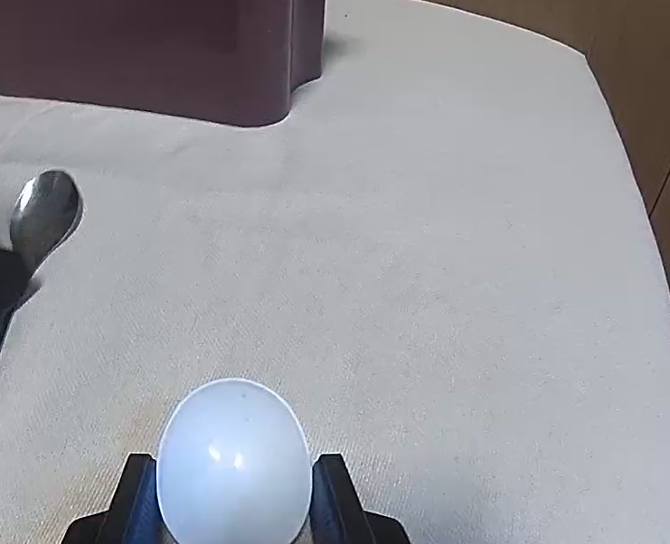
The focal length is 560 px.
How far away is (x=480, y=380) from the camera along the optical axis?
0.487 feet

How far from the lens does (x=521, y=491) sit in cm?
12.5

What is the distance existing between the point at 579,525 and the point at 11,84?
318mm

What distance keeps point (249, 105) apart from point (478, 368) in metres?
0.145

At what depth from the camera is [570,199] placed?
21.8 centimetres

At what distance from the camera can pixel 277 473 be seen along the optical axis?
11.4 centimetres

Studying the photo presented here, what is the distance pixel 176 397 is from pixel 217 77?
0.143 m

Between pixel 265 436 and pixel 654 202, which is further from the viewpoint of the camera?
pixel 654 202

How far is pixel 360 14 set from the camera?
0.356 meters

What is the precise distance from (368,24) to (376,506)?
0.309 meters

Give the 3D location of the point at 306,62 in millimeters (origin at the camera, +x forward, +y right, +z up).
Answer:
(258, -11, 102)

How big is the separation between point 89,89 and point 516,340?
0.717 ft

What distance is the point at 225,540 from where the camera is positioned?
0.104 m

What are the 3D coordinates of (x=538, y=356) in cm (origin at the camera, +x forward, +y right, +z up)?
(15.6, 6.1, -2.3)

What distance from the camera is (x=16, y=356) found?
0.139m

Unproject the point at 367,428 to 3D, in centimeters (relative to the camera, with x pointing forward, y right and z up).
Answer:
(13.5, 0.9, -3.8)

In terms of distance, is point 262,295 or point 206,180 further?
point 206,180

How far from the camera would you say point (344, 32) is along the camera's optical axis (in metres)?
0.327

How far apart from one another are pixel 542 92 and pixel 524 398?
0.214 meters

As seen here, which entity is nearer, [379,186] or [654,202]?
[379,186]

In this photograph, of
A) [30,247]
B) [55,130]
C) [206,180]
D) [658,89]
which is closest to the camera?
[30,247]

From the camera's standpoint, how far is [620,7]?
1.121ft

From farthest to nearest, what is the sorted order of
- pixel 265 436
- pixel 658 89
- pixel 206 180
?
pixel 658 89 > pixel 206 180 > pixel 265 436
